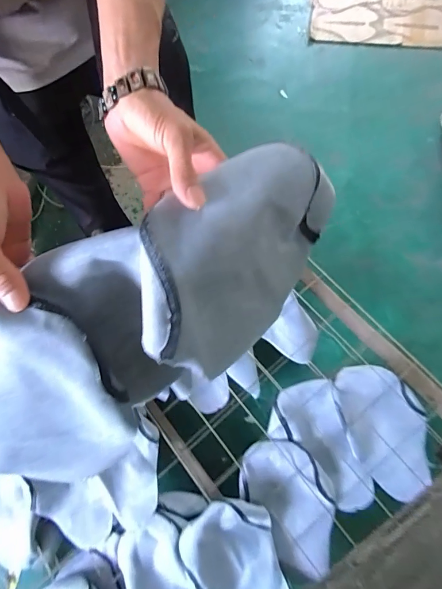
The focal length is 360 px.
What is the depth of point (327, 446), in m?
0.85
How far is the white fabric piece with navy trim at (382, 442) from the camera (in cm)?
85.7
